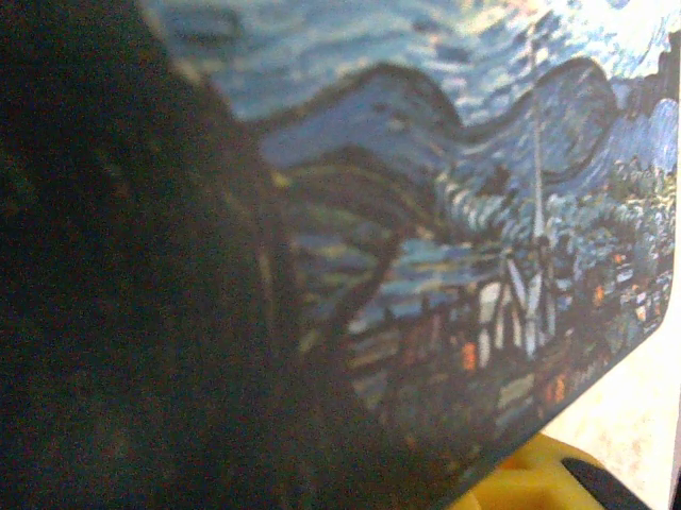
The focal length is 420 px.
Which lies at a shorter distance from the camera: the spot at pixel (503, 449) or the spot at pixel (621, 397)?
the spot at pixel (503, 449)
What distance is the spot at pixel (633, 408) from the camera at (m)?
0.352 m
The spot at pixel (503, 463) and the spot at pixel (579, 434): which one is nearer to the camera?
the spot at pixel (503, 463)
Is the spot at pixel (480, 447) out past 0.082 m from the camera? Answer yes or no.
no
